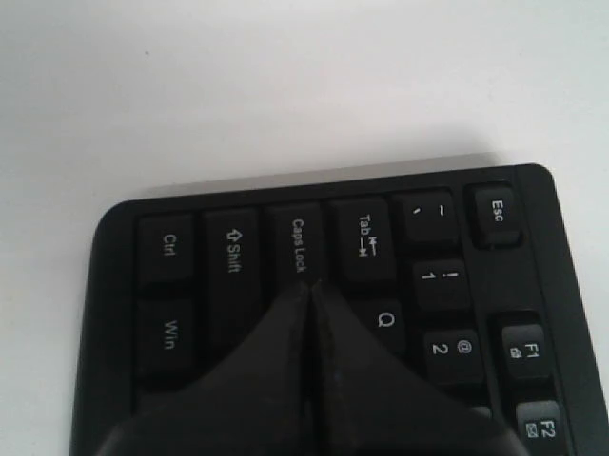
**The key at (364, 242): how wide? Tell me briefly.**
Around 1.6 centimeters, I'd say.

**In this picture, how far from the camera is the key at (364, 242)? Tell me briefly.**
Looks like 13.4 centimeters.

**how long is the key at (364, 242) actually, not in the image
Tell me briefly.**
It measures roughly 2.4 centimeters.

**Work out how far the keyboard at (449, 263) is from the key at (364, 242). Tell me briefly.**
Best guess: 2.4 centimeters.

